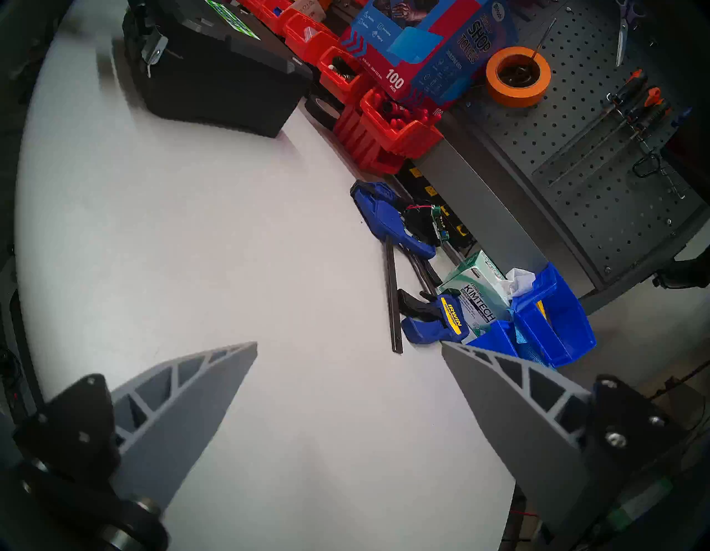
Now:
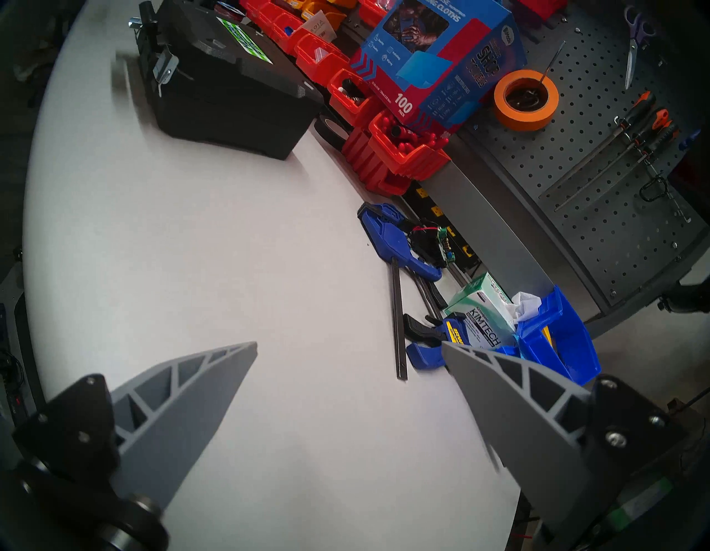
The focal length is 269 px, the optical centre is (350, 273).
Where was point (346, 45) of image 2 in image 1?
[336, 25]
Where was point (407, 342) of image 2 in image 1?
[402, 317]
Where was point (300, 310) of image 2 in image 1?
[295, 286]
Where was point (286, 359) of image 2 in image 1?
[282, 333]
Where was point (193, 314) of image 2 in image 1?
[188, 289]
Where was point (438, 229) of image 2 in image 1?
[432, 207]
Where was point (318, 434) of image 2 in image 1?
[316, 405]
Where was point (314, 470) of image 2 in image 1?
[312, 440]
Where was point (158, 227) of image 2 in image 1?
[150, 205]
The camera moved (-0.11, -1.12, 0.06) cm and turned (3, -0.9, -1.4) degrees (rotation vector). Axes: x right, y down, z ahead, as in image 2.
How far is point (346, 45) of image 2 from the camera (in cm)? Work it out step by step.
Same point in image 1: (336, 25)
Lens distortion: too large to triangulate
Depth by eye ≈ 67.1 cm
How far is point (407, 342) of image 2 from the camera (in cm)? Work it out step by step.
Same point in image 1: (402, 317)
Lens distortion: small
Corrected for the turn = (402, 317) rotated by (-3, 0.9, 1.4) degrees = (406, 333)
Parallax in y = 333 - 342 = -9 px, too small to triangulate
Depth by eye ≈ 33.7 cm
